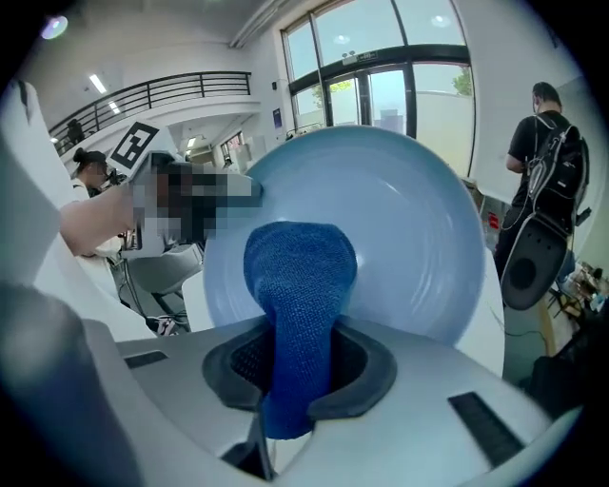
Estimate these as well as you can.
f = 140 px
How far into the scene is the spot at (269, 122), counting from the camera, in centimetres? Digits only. 308.0
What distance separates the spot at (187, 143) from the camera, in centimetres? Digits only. 388.5
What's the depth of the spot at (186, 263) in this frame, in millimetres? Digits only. 681
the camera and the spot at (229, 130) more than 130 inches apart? Yep.
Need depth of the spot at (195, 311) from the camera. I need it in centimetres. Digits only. 25.8
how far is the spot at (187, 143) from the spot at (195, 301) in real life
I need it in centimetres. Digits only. 657.0
